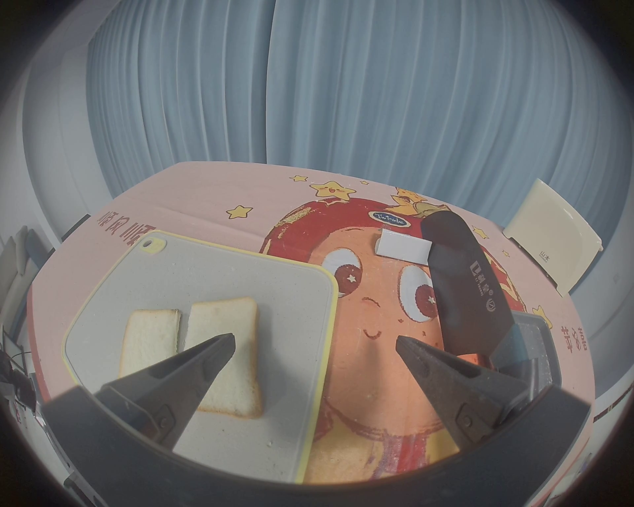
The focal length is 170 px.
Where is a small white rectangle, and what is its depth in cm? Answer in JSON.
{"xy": [403, 246], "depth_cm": 17.3}
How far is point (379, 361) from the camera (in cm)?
10.4
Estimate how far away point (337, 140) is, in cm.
73.4
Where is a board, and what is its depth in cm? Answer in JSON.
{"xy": [198, 278], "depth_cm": 13.7}
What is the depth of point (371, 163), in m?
0.749
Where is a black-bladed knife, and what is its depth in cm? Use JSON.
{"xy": [465, 286], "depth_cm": 10.6}
